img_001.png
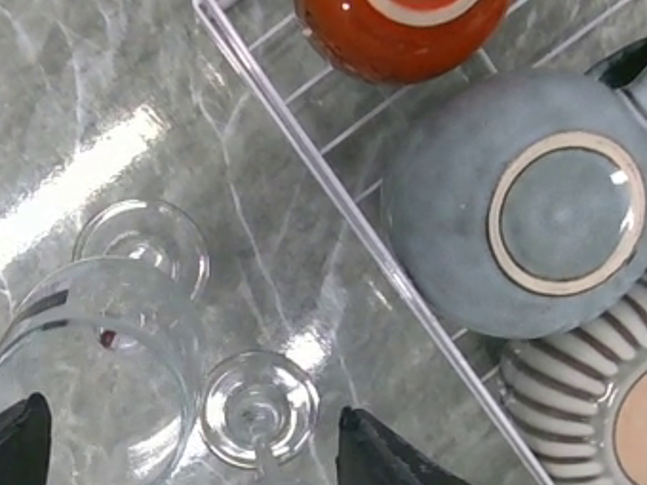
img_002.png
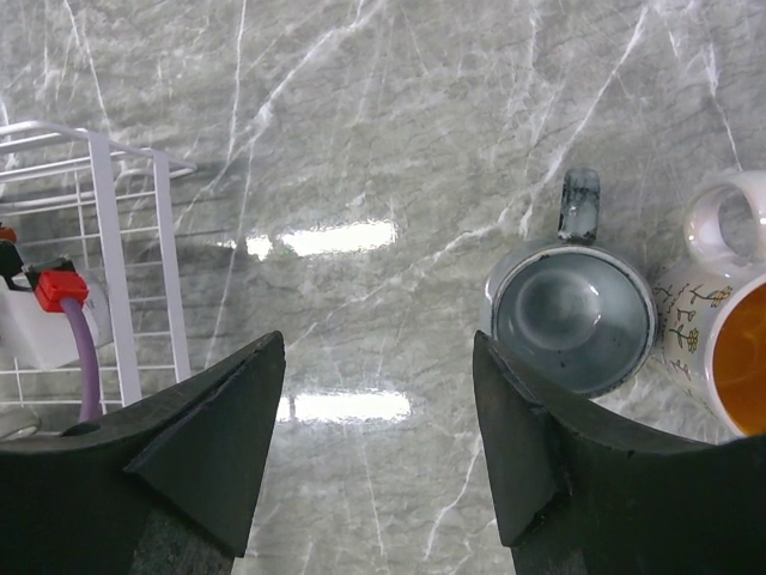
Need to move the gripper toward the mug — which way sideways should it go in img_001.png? Right
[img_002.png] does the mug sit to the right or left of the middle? Right
